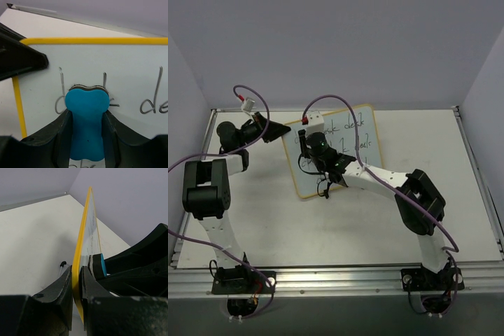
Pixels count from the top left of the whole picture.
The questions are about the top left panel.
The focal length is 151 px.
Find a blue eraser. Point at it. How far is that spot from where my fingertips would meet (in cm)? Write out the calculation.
Where the fingertips would meet: at (84, 109), depth ≈ 14.9 cm
Blue eraser: at (86, 101), depth ≈ 12.8 cm
Ahead = object depth − fingertip depth = 12.8 − 14.9 = -2.1 cm
Right of the fingertips ≈ 0.2 cm
Down from the fingertips ≈ -1.0 cm
Distance = √(ahead² + right² + down²) = √((-2.1)² + 0.2² + (-1.0)²) = 2.3 cm
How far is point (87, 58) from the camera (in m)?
0.136
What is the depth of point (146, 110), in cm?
15.0
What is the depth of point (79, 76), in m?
0.141
